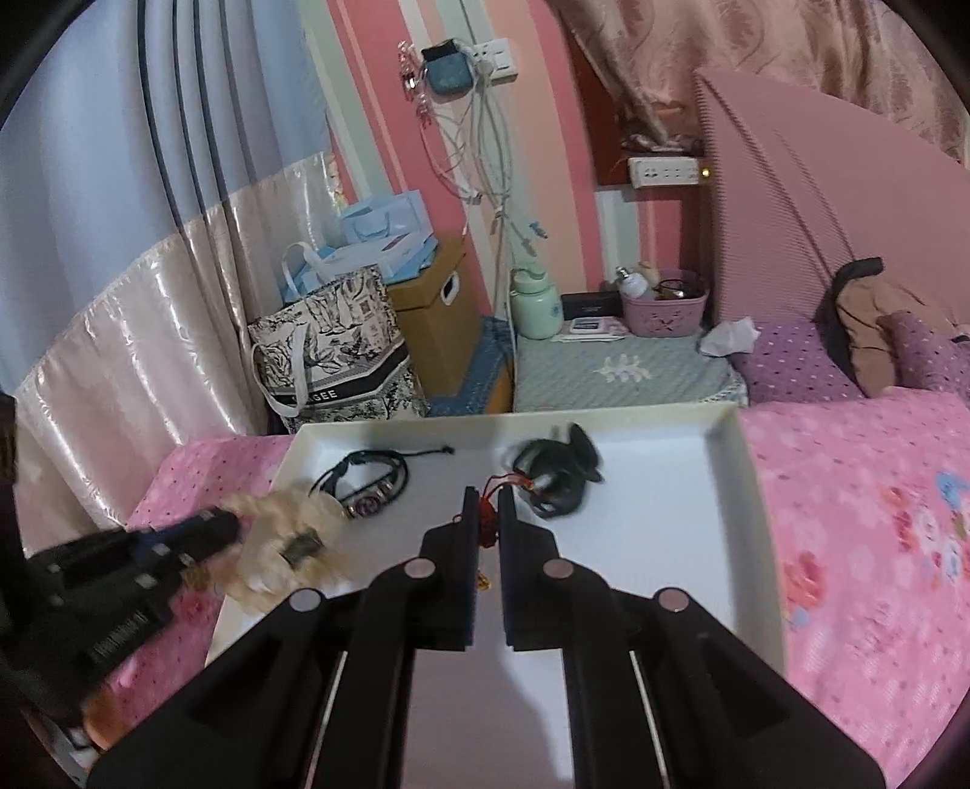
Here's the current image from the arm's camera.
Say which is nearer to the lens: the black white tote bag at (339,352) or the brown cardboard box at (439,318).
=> The black white tote bag.
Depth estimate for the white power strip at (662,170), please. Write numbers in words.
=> Fifty-seven centimetres.
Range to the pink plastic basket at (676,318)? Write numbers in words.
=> Seventy-one centimetres.
